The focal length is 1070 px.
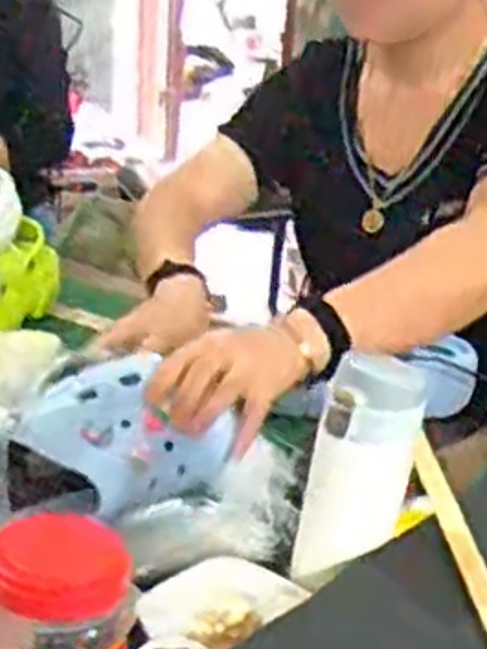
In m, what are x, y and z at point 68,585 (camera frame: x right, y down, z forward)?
(-0.098, 0.148, 0.593)

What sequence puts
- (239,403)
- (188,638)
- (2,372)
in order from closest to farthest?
(188,638)
(239,403)
(2,372)

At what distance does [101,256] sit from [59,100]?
1.064ft

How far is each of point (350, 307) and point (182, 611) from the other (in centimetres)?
35.2

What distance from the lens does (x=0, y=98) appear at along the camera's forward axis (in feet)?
6.15

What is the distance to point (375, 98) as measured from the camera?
4.110ft

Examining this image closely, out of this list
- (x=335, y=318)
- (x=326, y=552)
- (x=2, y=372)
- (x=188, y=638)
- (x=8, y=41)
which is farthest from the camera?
(x=8, y=41)

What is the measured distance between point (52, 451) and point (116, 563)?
0.648 ft

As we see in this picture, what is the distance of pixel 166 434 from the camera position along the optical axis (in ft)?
2.68

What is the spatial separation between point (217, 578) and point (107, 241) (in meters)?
1.14

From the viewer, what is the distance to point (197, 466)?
82.3 centimetres

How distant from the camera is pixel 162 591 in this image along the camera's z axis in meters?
0.69

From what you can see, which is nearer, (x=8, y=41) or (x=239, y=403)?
(x=239, y=403)

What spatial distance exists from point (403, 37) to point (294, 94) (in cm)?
15.6

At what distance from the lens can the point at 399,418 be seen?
0.69 metres

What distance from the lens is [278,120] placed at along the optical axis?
1315 millimetres

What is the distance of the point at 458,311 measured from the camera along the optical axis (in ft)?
3.19

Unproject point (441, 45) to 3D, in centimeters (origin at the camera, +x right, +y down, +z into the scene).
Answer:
(20.6, -29.0, 121.3)

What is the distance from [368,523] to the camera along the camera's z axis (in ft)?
2.33

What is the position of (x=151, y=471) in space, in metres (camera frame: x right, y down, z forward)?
(-0.068, 0.110, 0.800)

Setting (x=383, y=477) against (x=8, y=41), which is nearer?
(x=383, y=477)

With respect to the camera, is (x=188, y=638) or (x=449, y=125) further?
(x=449, y=125)

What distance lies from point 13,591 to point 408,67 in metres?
0.82
